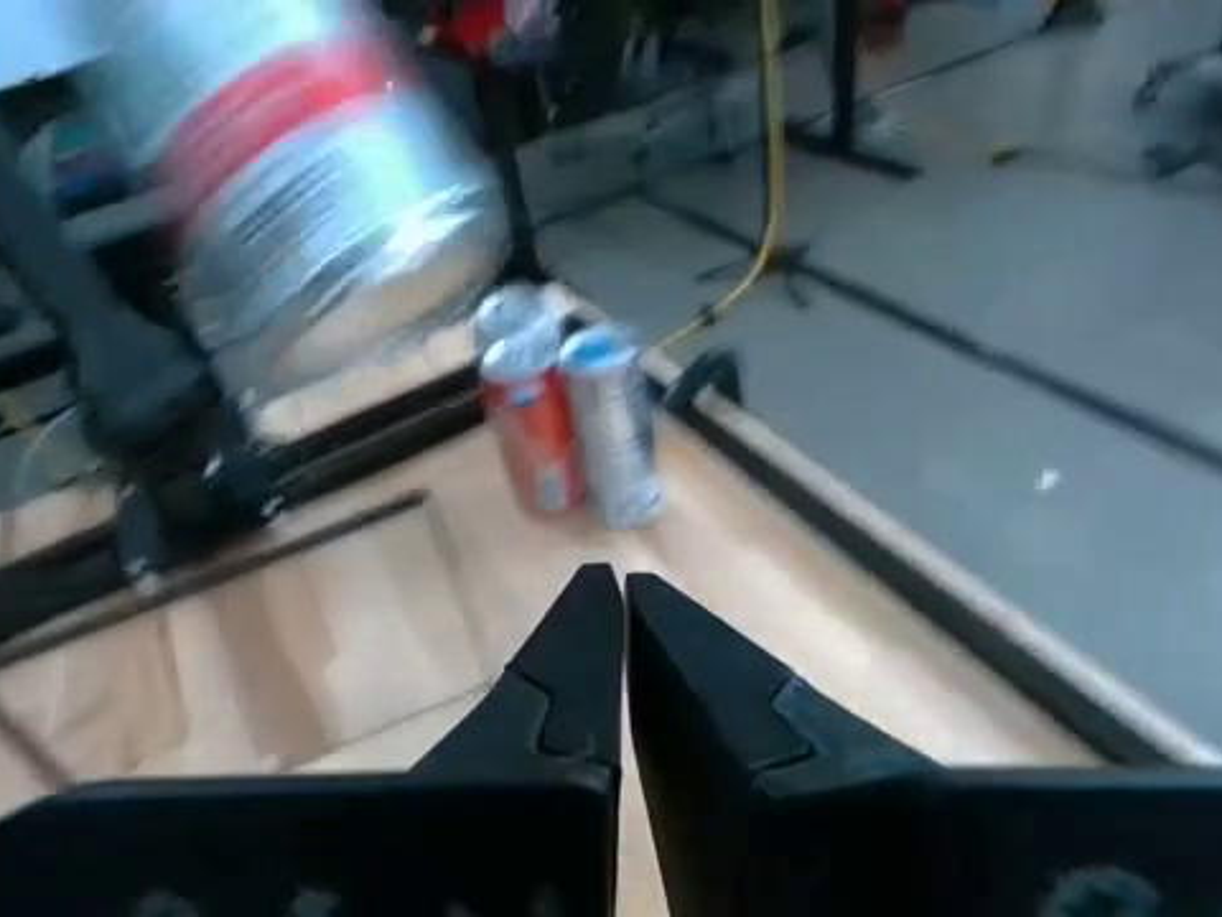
if the fingers only open to 26 mm, is the canned beverage at column 604, row 378 too wide for them? Answer yes or no.
Yes

Compared with 30 mm, is the can at column 525, row 396 wider? Answer yes or no.
Yes

In camera-relative terms, what left/right, up/down and forward/back movement carries the canned beverage at column 604, row 378 to the position of the can at column 525, row 396? Give it in millimeters.
left by 50, then down by 9, then forward by 31

